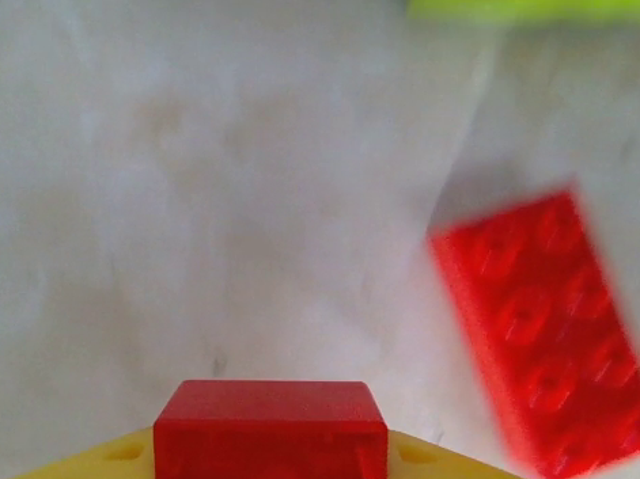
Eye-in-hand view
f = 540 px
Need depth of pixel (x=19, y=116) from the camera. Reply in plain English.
Measured from the camera, pixel (x=19, y=116) is 0.137 m away.
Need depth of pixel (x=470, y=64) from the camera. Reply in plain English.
Measured from the camera, pixel (x=470, y=64) is 0.150 m away.
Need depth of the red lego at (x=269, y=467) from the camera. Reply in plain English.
Measured from the camera, the red lego at (x=269, y=467) is 0.067 m away.
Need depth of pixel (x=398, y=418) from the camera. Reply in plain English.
Measured from the camera, pixel (x=398, y=418) is 0.139 m away.
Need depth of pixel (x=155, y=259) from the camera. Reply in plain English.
Measured from the camera, pixel (x=155, y=259) is 0.137 m away.
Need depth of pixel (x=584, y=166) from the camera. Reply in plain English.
Measured from the camera, pixel (x=584, y=166) is 0.150 m away.
